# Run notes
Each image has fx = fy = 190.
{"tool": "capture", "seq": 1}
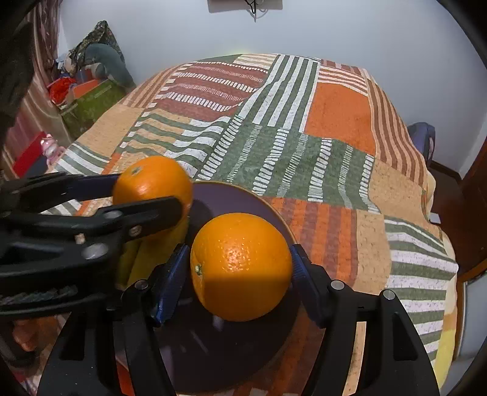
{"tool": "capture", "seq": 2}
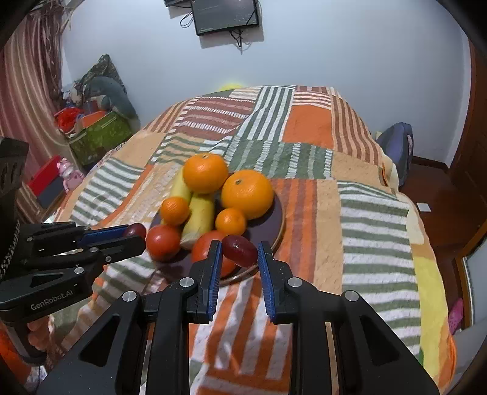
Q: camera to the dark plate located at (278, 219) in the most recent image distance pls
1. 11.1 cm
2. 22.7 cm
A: 2
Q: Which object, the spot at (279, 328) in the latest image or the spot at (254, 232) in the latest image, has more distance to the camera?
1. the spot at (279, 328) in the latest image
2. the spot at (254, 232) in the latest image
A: 2
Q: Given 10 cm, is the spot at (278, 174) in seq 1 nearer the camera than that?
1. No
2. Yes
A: 1
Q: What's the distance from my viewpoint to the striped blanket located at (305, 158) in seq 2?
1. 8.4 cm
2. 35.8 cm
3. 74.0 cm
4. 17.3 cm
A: 2
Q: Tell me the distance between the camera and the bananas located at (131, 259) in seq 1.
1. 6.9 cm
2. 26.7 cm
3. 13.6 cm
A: 3
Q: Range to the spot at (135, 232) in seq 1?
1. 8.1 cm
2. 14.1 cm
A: 1
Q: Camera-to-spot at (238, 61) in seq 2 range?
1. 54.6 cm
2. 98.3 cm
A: 2
